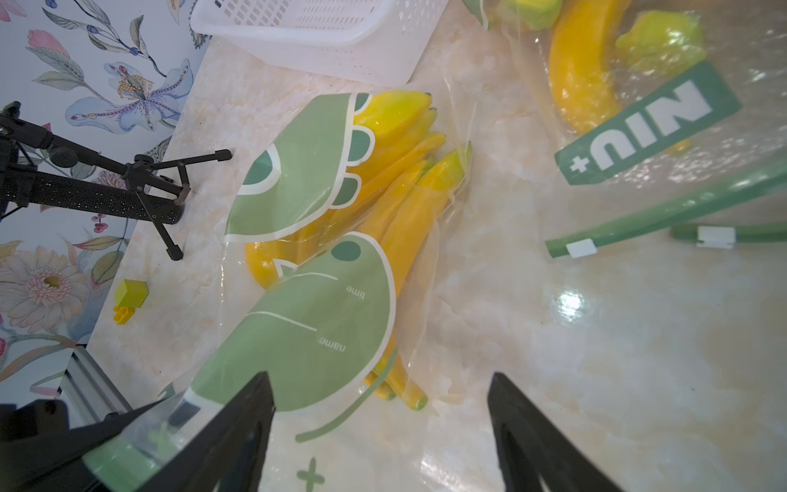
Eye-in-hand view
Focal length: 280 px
If I want the fingers aimed exactly at the banana at (588,21), how do I shift them without going forward, in centimeters? Answer in JSON. Use signs: + is right and up.
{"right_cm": 12.3, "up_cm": 12.2}
If I want the fingers aimed exactly at the white basket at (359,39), how do I shift them without going forward, in centimeters? Answer in JSON. Count right and up as positive.
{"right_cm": -2.1, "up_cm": 11.8}
What's the remaining forward stroke to the white basket, in centimeters? Answer in JSON.
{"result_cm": 18.8}
